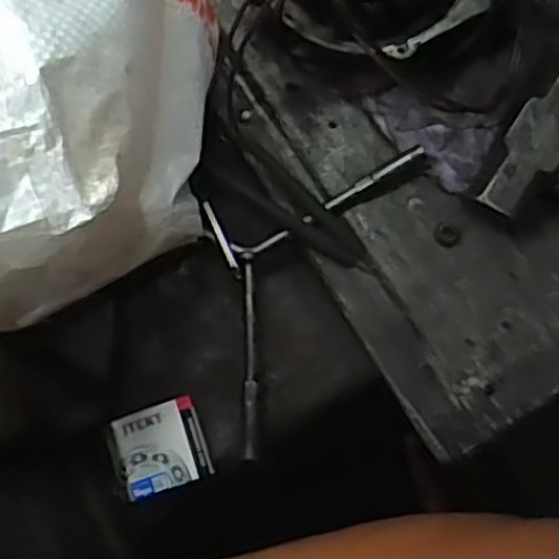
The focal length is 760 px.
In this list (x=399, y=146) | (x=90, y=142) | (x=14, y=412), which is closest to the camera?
(x=90, y=142)

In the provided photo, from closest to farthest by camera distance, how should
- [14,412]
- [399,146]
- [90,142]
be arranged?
[90,142], [14,412], [399,146]

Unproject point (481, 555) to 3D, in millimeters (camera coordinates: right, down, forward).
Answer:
(90, 122, 350)

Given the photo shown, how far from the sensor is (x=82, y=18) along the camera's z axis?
31.2cm

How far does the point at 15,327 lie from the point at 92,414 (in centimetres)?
9.7

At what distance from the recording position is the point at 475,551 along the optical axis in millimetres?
353

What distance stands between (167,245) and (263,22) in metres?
0.169

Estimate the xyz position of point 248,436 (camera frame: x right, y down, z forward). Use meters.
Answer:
(-0.020, 0.100, 0.503)

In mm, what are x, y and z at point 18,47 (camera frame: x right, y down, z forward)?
(-103, -92, 296)

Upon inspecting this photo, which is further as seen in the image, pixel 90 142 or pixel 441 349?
pixel 441 349

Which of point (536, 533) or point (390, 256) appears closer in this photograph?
point (536, 533)

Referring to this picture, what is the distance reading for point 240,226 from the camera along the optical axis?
1.706ft

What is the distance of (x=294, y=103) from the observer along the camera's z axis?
1.658 ft

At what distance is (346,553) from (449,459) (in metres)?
0.160

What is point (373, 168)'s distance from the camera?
0.494 metres

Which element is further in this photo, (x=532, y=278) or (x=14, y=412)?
(x=532, y=278)

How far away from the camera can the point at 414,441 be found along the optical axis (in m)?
0.501

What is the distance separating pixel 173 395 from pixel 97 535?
0.316ft

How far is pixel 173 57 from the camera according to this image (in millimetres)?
411

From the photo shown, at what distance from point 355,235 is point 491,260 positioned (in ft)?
0.293

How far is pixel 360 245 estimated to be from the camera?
49.9cm

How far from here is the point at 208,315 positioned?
1.715 feet

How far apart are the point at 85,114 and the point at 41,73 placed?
0.028 meters
